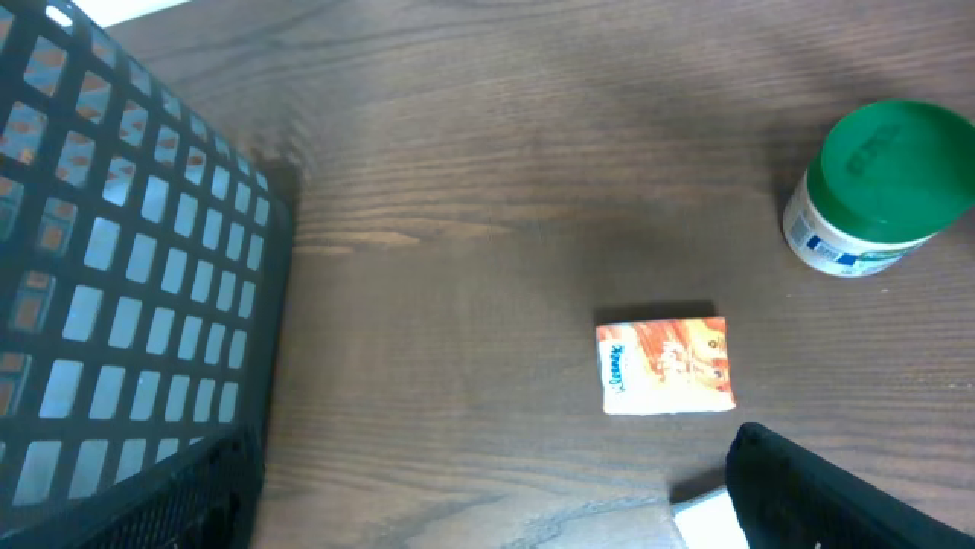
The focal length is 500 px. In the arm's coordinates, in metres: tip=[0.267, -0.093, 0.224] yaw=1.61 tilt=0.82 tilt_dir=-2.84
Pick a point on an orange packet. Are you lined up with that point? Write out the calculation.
Orange packet: at (664, 368)
Where the gripper would land if lowered straight down: (589, 447)
Offset right in the picture ≈ 0.047 m
Offset up in the picture ≈ 0.042 m
Picture right, in the arm's axes = (cos(yaw), sin(yaw)) = (cos(1.61), sin(1.61)) = (-0.039, 0.999)
Picture up, in the arm's axes = (-sin(yaw), cos(yaw)) = (-0.999, -0.039)
Move = offset right × picture right + offset up × picture up = 0.047 × (-0.039, 0.999) + 0.042 × (-0.999, -0.039) = (-0.044, 0.045) m
Goal = tip + move = (0.267, -0.093) + (-0.044, 0.045) = (0.223, -0.048) m
Length of the move = √((-0.044)² + 0.045²) = 0.063 m
Lined up (within 0.02 m)? 0.063 ≥ 0.02, so no
